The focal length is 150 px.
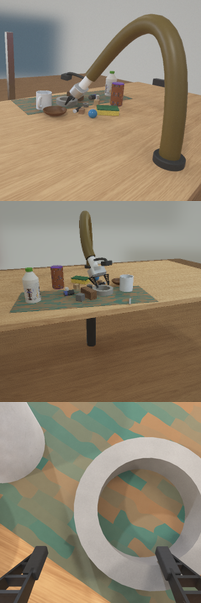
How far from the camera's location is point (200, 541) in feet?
0.350

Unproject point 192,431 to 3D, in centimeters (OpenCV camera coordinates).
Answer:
(8.6, -6.6, 14.4)

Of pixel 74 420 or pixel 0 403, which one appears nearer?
pixel 0 403

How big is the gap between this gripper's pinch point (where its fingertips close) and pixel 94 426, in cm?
10.9

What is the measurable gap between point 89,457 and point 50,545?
83 millimetres

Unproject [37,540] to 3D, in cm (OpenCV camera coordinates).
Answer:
(-5.2, 3.1, 12.7)

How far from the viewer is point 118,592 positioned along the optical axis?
12.3 cm

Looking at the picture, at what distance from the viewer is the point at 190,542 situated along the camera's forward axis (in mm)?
111

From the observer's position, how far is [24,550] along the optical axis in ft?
0.419

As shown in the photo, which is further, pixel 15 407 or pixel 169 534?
pixel 169 534

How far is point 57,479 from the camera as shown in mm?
134

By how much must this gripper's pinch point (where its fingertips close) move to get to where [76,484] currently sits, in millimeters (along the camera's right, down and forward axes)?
(-22, -49, 26)

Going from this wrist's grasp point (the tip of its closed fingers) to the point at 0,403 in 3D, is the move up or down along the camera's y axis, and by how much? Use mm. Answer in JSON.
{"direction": "up", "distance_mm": 83}

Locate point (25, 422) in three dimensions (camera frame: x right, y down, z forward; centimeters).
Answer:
(-4.9, -5.2, 10.1)

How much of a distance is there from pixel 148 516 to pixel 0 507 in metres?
0.126

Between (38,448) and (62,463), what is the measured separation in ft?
0.073

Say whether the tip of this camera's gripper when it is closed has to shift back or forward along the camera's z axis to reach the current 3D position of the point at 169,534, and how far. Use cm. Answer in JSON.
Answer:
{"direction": "forward", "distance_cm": 2.2}

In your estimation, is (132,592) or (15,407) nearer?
(15,407)

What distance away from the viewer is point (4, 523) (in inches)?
5.06

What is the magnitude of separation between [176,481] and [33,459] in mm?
120

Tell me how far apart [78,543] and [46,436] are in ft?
0.325

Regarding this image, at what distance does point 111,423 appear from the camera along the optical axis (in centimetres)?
14.3

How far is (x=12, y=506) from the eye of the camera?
0.428ft

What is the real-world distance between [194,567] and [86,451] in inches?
4.82

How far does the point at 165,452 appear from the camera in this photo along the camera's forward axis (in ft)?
0.376
